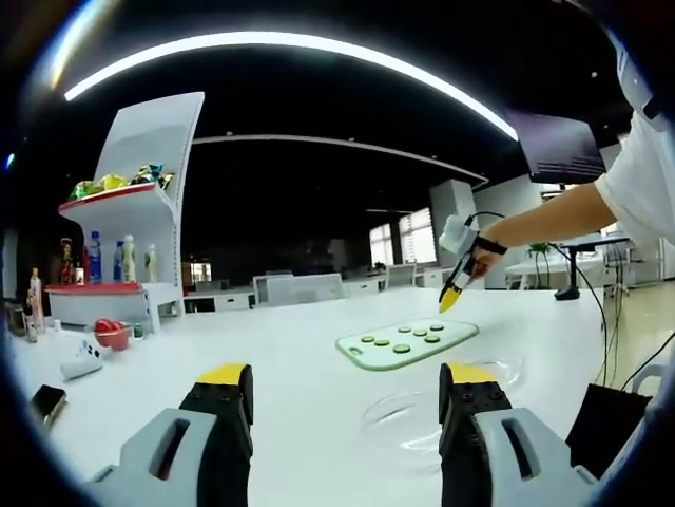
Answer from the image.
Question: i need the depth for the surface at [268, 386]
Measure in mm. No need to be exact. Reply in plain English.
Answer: The camera is 273 mm from the surface at [268, 386].

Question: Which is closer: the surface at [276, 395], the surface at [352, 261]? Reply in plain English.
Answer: Going with the surface at [276, 395].

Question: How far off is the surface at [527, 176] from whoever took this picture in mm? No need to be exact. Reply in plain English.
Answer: 3358 mm from the camera.

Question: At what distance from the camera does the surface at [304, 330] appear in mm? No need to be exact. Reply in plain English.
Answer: Close to 603 mm.

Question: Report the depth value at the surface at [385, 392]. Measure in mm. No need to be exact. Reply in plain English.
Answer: It's 244 mm away.

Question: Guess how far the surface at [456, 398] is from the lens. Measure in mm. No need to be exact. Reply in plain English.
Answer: About 67 mm from the camera.

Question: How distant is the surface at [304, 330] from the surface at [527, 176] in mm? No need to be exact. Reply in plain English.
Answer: Somewhere around 5286 mm.

